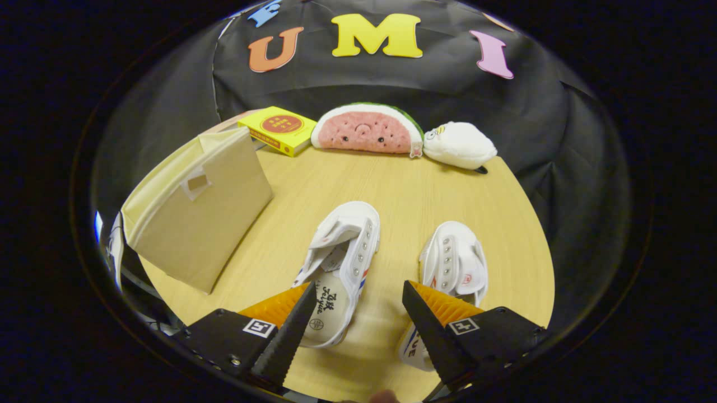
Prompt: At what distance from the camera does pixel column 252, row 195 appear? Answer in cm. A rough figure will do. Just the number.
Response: 28

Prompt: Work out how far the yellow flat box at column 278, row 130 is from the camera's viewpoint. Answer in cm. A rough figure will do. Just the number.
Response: 45

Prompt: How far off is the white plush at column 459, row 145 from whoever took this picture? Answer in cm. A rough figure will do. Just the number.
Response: 36

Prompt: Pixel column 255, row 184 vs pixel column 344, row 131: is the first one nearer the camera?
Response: Yes

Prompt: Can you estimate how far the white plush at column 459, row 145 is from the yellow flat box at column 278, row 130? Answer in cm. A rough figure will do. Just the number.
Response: 50

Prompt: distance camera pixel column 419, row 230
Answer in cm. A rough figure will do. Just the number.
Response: 27

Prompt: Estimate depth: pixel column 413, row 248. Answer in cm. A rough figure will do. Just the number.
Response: 25

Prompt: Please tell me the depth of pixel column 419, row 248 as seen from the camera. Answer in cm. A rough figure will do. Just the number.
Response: 25

